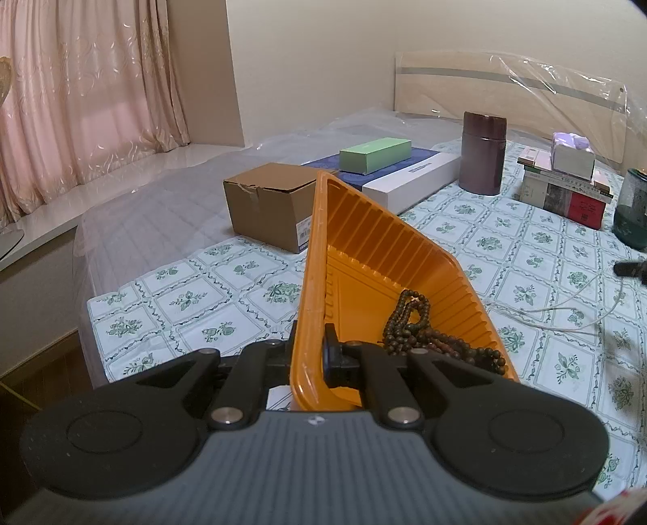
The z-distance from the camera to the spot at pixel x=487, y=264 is 15.5in.
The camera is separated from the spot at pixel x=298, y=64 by 48.9in.
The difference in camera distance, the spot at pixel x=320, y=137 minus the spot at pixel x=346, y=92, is -12.7in.
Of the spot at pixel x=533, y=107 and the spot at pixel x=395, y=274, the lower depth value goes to the spot at pixel x=395, y=274.
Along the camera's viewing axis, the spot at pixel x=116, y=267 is 18.6in out.
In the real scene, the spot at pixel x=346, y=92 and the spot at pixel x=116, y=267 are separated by 59.4in, point to point.
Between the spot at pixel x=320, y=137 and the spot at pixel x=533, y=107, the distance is 49.3in.
